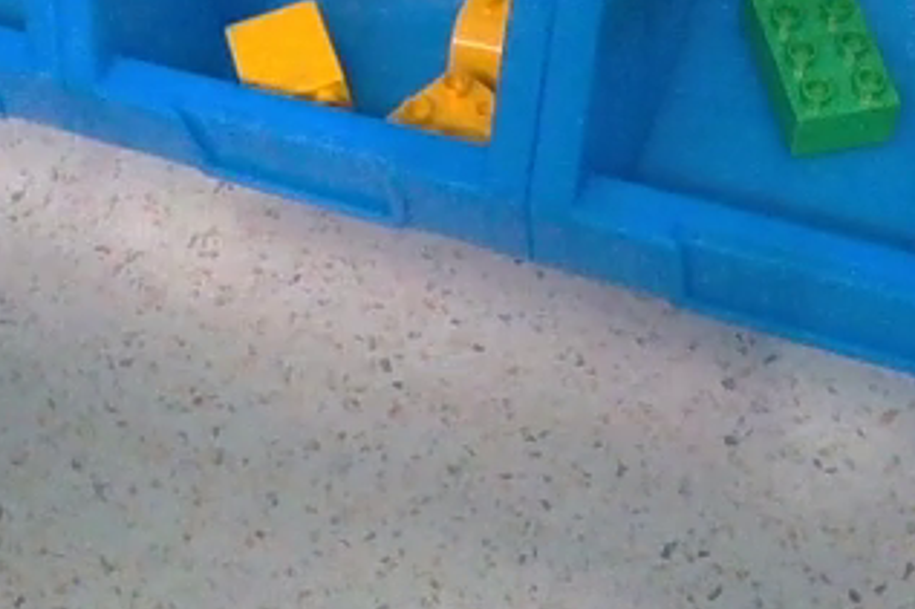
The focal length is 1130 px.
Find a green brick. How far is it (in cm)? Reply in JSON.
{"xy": [835, 96], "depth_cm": 34.3}
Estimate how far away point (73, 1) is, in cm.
33.3
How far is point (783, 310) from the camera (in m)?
0.294
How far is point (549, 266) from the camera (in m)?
0.324
